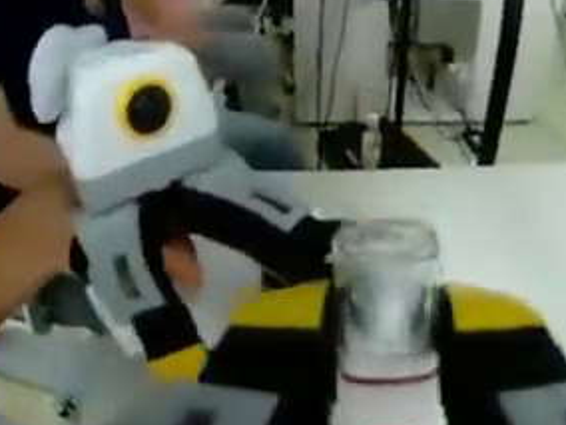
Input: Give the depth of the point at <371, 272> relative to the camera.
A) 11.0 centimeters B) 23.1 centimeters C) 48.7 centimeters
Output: A)
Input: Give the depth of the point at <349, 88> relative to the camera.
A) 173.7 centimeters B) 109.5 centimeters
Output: A)
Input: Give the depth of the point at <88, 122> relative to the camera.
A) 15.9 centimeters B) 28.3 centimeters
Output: A)
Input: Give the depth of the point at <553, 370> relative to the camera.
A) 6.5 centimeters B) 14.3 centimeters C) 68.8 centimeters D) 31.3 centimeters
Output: A)
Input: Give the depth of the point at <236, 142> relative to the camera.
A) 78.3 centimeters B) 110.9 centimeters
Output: A)
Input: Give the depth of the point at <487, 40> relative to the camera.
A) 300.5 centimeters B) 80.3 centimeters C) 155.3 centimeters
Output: C)
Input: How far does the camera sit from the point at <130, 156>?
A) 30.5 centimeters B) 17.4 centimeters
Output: B)
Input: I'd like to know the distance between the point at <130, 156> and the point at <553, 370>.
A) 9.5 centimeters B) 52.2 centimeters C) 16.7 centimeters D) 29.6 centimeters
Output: C)
